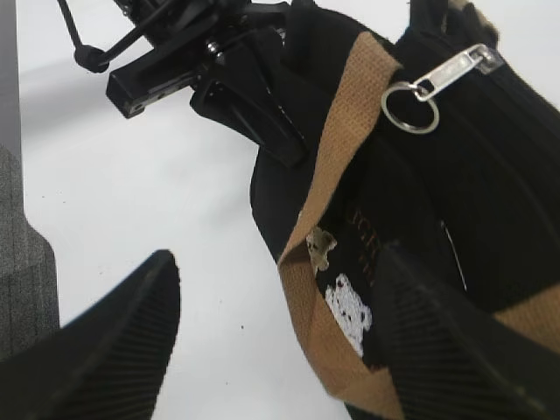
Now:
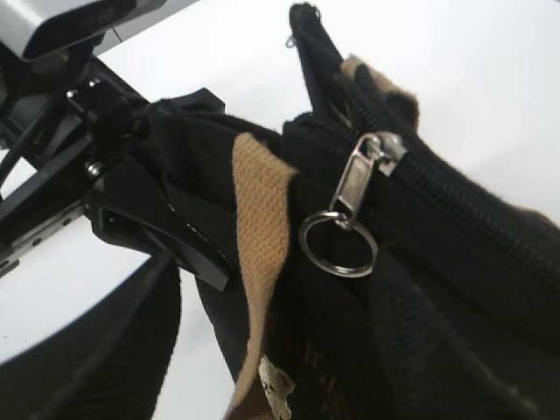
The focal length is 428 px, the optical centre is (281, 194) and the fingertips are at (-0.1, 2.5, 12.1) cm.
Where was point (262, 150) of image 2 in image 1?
[378, 46]
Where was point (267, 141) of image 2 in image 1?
[382, 41]
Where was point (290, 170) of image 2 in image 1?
[397, 63]
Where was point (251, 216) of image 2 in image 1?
[348, 98]
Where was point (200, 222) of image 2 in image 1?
[292, 105]
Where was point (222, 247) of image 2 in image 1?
[303, 130]
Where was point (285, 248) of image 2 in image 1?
[372, 125]
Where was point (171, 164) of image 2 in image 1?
[291, 49]
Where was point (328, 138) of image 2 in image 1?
[437, 44]
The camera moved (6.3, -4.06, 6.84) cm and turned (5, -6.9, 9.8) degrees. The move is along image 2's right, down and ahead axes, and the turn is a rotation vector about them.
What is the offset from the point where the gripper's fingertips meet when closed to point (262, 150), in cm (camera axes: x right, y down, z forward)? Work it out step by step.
Same point in image 1: (378, 46)
Lens distortion: small
With the camera's turn undone = (378, 46) rotated by (-5, 6.9, -9.8) degrees = (406, 64)
Shift in x = 406 - 262 = 144 px
Pixels from centre = 406 - 281 = 125 px
Depth = (focal length × move right - pixels from centre × move ahead) / shift = (428 × 6.3 - 125 × 6.84) / 144 = (2696.4 - 855) / 144 = 1841.4 / 144 = 12.8 cm
Right of the camera = (x - centre x) × depth / focal length = (262 - 281) × 12.8 / 428 = -0.6 cm
Down from the camera = (y - centre y) × depth / focal length = (150 - 194) × 12.8 / 428 = -1.3 cm
From the fingertips = (right, down, depth) - fingertips = (-0.6, -1.3, 12.8) - (-0.1, 2.5, 12.1) = (-0.5, -3.8, 0.7) cm
Between the fingers? no
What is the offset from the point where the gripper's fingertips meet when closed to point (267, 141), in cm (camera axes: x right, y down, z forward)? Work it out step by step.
Same point in image 1: (382, 41)
Lens distortion: small
With the camera's turn undone = (382, 41) rotated by (-5, 6.9, -9.8) degrees = (409, 58)
Shift in x = 409 - 267 = 142 px
Pixels from centre = 409 - 281 = 128 px
Depth = (focal length × move right - pixels from centre × move ahead) / shift = (428 × 6.3 - 128 × 6.84) / 142 = (2696.4 - 875.52) / 142 = 1820.88 / 142 = 12.8 cm
Right of the camera = (x - centre x) × depth / focal length = (267 - 281) × 12.8 / 428 = -0.4 cm
Down from the camera = (y - centre y) × depth / focal length = (141 - 194) × 12.8 / 428 = -1.6 cm
From the fingertips = (right, down, depth) - fingertips = (-0.4, -1.6, 12.8) - (-0.1, 2.5, 12.1) = (-0.3, -4.1, 0.7) cm
Between the fingers? no
